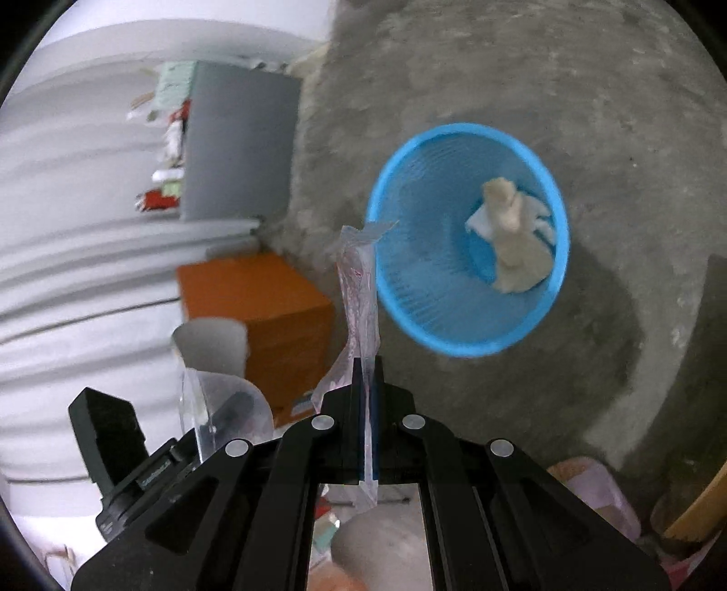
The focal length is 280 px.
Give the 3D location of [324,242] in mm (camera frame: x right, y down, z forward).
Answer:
(-129, -166, 777)

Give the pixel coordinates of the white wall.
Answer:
(68,191)

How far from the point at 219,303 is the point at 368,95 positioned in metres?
0.641

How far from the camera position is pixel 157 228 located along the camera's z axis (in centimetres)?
82.7

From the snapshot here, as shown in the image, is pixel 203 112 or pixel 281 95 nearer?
pixel 203 112

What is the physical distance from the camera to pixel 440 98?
43.5 centimetres

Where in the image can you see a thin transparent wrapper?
[359,291]

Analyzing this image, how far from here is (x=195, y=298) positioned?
0.626 m

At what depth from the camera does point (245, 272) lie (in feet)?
2.696

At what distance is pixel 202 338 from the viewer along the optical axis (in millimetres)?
484

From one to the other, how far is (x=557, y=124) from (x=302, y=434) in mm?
489

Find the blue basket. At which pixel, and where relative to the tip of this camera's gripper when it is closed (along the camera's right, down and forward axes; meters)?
(473, 337), offset (0.100, -0.001, 0.132)

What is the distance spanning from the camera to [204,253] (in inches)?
38.65

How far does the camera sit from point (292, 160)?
2.828 feet

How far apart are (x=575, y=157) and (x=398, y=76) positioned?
1.415 ft

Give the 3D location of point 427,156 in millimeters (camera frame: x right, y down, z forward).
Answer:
(64, -162, 282)

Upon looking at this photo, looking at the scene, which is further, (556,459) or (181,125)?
(181,125)

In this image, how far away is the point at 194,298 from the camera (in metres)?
0.628

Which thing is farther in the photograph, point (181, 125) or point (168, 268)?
point (168, 268)

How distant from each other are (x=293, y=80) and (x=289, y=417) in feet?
3.736
